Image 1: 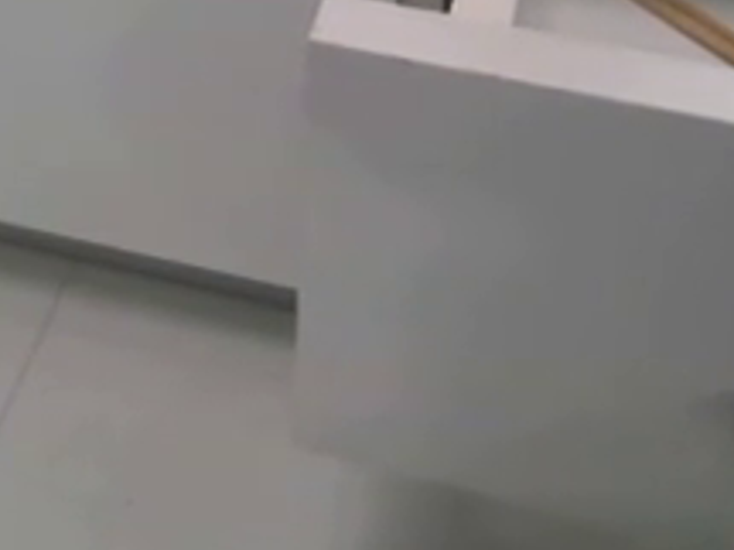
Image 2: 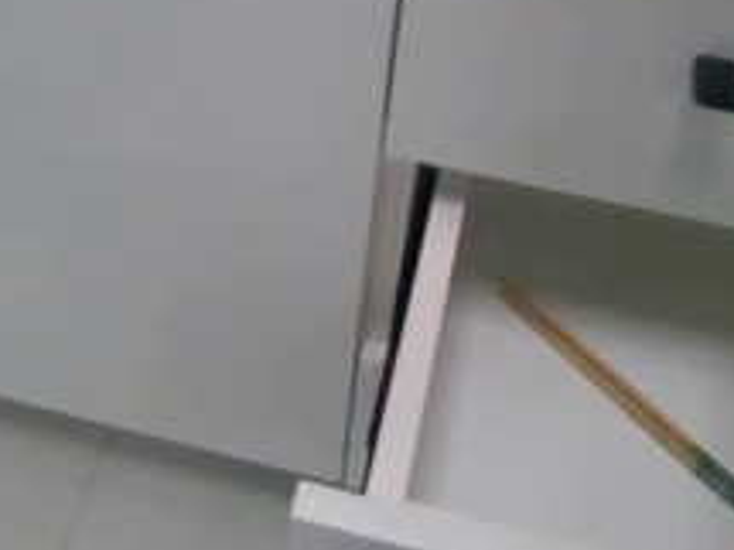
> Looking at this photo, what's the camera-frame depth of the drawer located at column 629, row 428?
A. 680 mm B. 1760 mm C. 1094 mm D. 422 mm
A
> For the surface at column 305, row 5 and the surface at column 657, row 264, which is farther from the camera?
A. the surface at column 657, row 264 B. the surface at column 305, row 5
A
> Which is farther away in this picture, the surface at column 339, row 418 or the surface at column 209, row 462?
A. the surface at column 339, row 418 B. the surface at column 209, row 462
B
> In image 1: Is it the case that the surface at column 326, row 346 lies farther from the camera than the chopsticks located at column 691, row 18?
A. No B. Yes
A
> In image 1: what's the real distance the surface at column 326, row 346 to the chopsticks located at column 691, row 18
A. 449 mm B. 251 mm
B
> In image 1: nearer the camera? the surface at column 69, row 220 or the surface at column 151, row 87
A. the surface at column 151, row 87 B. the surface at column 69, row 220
A
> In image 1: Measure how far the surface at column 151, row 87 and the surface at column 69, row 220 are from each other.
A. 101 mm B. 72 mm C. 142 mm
C
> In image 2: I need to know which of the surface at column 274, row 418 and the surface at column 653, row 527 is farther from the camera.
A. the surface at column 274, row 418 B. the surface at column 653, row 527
A
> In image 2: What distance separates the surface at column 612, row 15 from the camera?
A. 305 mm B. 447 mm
B
